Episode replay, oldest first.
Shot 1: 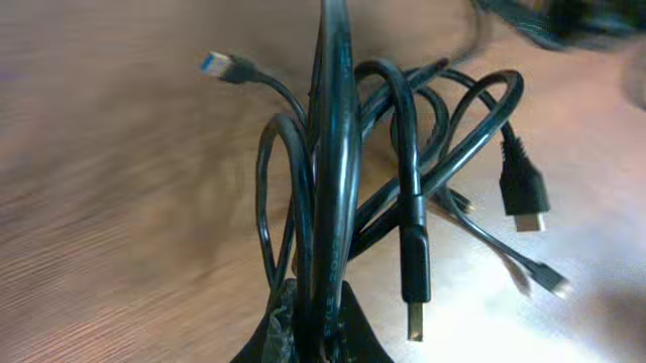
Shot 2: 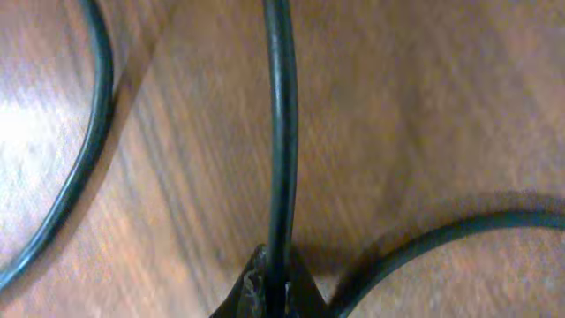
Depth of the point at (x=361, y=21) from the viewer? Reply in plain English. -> I'd estimate 10.9 centimetres.
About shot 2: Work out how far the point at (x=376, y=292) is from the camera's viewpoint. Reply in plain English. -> Its depth is about 10.3 centimetres.
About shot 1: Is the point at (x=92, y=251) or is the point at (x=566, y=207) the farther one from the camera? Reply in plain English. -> The point at (x=566, y=207) is the more distant one.
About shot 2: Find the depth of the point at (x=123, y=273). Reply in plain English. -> That's 10.4 centimetres.
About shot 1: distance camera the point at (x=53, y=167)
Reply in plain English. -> Approximately 19.6 centimetres.
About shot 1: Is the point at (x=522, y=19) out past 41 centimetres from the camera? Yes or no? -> No.
